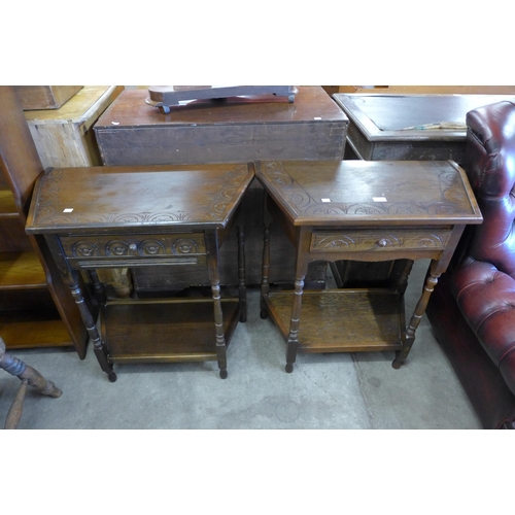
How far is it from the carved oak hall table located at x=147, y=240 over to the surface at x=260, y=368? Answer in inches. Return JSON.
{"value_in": 31.9}

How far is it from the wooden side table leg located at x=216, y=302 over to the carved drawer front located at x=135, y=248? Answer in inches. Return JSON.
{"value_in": 14.3}

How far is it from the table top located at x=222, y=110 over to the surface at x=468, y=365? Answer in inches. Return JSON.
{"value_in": 55.5}

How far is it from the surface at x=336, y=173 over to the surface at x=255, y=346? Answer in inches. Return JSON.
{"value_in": 34.4}

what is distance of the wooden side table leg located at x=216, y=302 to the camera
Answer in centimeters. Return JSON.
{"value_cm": 162.0}

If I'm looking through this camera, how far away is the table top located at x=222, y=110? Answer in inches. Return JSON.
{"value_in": 70.5}

